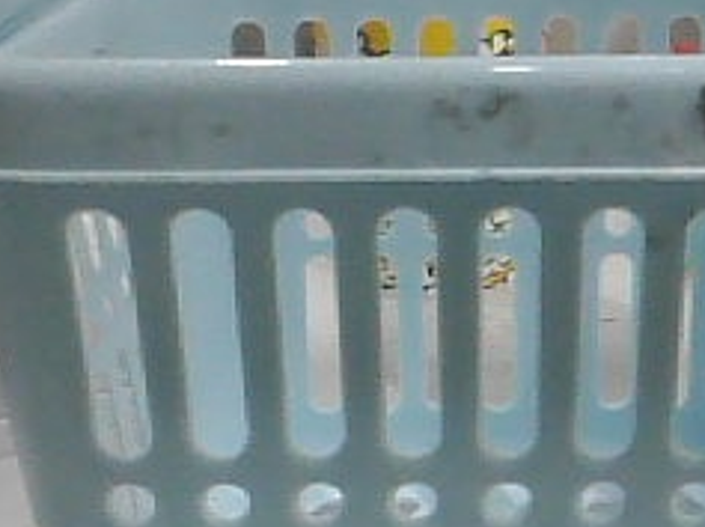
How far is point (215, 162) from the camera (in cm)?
24.2
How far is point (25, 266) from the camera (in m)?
0.276
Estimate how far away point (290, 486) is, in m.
0.294
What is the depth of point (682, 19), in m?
0.444
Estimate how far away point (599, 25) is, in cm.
44.5
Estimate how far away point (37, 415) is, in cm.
29.3
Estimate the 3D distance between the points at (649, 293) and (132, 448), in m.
0.107
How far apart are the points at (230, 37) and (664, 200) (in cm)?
22.3
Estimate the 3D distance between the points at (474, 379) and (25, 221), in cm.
8.9
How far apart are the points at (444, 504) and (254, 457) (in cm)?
3.9
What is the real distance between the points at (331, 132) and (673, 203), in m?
0.065
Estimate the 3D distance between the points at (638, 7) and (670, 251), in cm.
19.7
